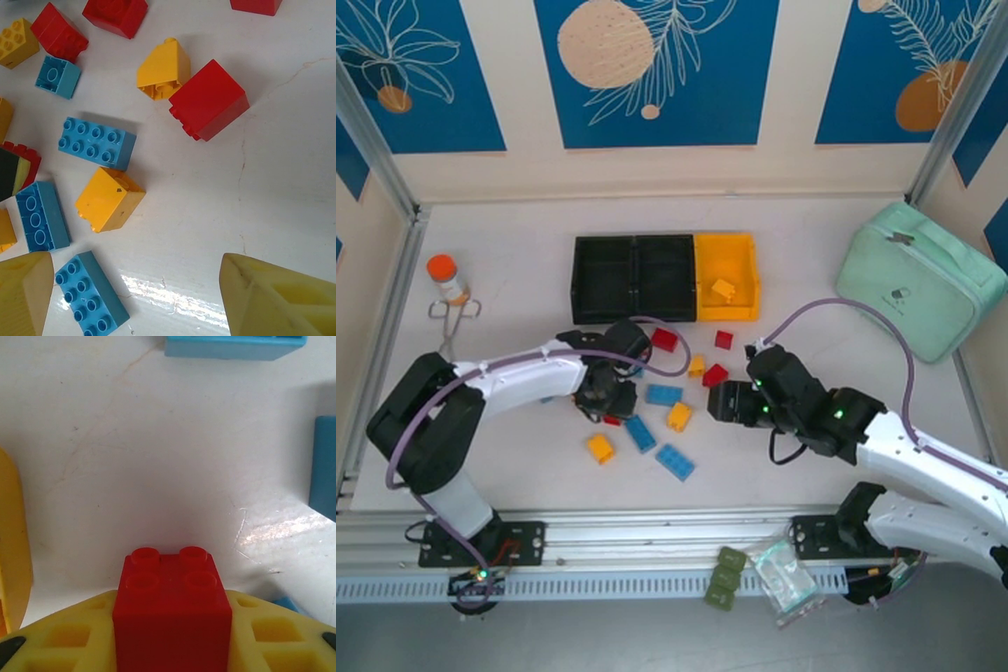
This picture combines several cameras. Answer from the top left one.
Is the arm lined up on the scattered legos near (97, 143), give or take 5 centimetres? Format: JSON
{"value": true}
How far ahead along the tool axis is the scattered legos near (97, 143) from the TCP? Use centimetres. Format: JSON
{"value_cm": 14.2}
